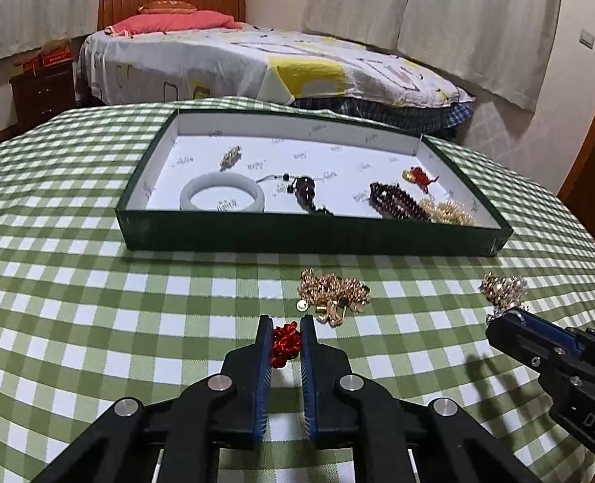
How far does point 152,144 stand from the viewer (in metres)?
0.24

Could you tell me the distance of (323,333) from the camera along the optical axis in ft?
0.55

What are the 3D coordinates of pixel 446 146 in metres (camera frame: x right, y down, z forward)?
(0.312, -0.199, 0.554)

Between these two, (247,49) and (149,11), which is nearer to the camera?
(247,49)

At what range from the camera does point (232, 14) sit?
7.026ft

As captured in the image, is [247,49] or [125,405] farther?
[247,49]

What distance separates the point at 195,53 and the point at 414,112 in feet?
2.49

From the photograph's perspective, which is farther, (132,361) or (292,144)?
(292,144)

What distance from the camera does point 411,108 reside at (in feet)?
3.08

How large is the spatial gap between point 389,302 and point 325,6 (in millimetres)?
2234

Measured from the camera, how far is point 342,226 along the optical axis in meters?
0.20

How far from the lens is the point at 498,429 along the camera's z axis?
0.13m

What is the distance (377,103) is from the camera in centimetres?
78.8

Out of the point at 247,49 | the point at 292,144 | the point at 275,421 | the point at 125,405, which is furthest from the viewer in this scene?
the point at 247,49

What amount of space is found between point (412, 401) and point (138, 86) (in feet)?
3.91

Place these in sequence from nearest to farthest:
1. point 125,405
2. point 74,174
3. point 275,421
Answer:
1. point 125,405
2. point 275,421
3. point 74,174

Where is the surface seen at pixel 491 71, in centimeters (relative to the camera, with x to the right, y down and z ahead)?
(105.1, -92.1, 118.3)

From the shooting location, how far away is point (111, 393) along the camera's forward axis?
11.5 centimetres

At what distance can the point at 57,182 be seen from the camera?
0.760 ft

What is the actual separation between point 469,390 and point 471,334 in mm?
46

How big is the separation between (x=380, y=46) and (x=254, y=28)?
112.2 cm

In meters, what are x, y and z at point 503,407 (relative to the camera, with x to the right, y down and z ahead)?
(0.134, 0.104, 0.137)

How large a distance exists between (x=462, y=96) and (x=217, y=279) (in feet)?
5.38
